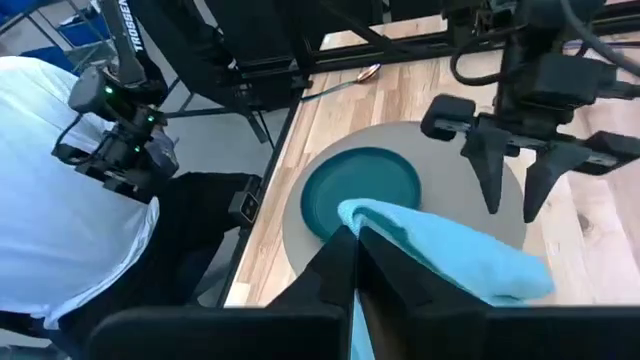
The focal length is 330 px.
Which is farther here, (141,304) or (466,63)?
(141,304)

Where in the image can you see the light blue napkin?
[455,254]

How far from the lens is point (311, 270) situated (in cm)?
7.2

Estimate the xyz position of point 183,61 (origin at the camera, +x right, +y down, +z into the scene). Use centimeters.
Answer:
(-96.5, -84.6, 225.9)

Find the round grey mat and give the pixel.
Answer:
(439, 145)

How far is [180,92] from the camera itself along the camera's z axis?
2.788 meters

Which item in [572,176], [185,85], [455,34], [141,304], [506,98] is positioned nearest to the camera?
[506,98]

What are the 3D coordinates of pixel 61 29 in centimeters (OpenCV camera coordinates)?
(-231.8, -136.2, 286.2)

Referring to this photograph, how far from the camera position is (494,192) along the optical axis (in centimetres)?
30.0

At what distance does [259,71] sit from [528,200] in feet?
2.492

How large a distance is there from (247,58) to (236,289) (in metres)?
0.692

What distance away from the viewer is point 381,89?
71.4 centimetres

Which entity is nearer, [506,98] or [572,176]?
[506,98]

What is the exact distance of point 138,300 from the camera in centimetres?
78.0

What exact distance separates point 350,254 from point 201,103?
2.742 metres

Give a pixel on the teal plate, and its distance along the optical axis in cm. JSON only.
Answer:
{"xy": [349, 185], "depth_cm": 55.7}

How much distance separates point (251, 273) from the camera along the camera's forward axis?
0.528 meters

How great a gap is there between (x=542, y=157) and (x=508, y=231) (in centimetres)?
17.5

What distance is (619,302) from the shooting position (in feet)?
1.192

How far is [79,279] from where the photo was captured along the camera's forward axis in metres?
0.695
